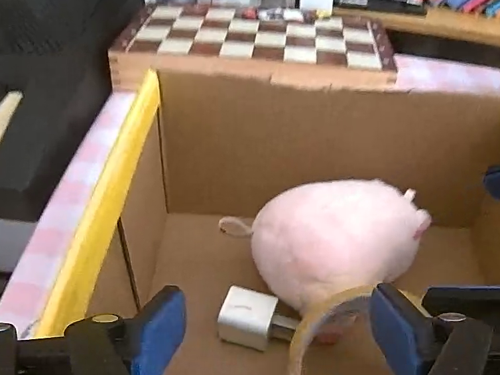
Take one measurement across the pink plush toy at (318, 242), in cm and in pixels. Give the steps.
Real size ≈ 10.2 cm
Endpoints: (256, 265), (416, 207)
Apparent size = √((416 - 256)² + (265 - 207)²) = 170 px
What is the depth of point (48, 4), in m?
0.525
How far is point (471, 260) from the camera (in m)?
0.336
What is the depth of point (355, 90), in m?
0.294
